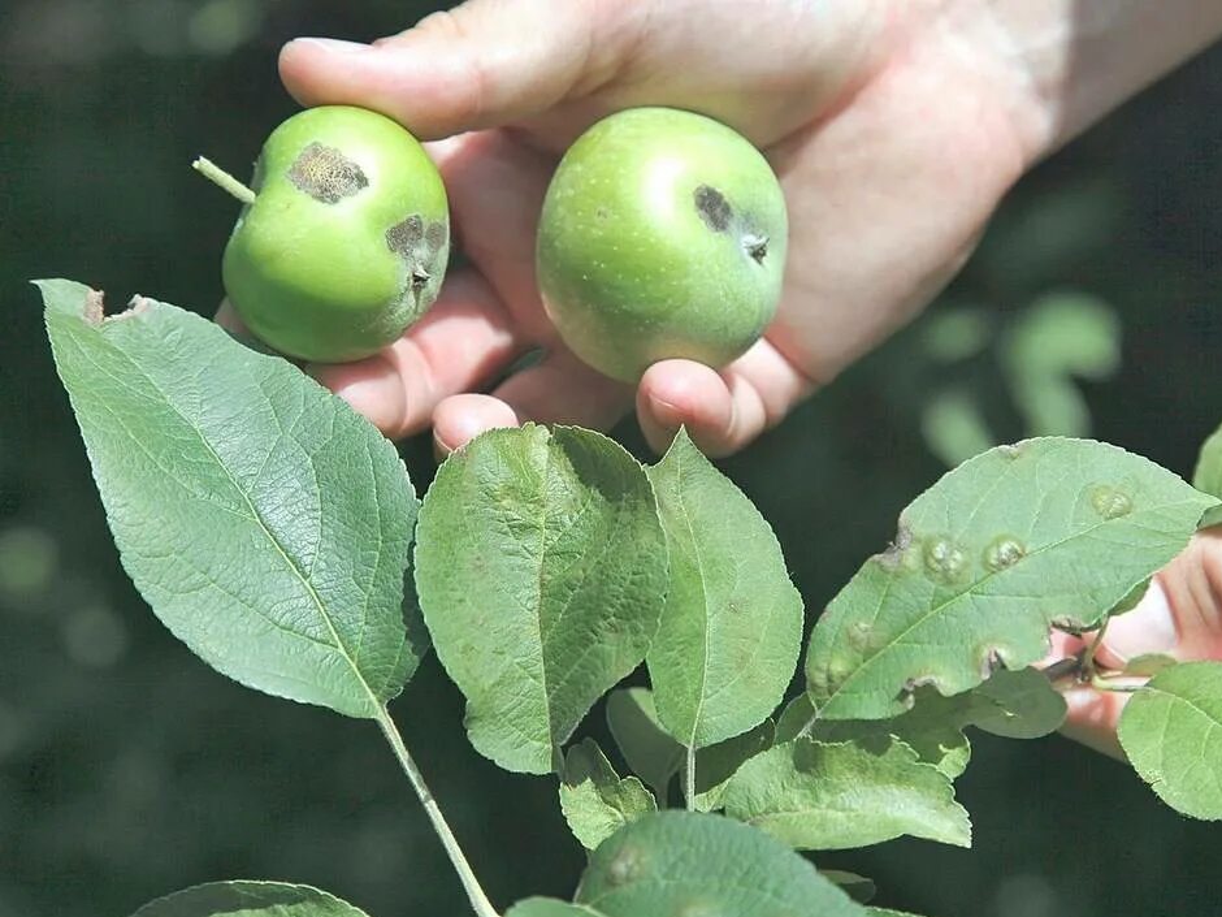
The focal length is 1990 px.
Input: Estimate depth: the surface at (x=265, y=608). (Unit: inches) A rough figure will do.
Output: Depth: 11 inches.
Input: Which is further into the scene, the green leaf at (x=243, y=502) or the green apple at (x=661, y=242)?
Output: The green apple lies farther out.
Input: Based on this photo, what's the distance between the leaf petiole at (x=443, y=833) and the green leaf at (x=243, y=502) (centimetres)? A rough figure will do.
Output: 5 centimetres or so.
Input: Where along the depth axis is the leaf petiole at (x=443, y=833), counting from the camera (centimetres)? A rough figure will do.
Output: 27 centimetres, roughly.
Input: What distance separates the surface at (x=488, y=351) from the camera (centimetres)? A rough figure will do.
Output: Roughly 43 centimetres.
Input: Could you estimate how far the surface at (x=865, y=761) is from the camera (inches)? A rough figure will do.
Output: Around 11 inches.
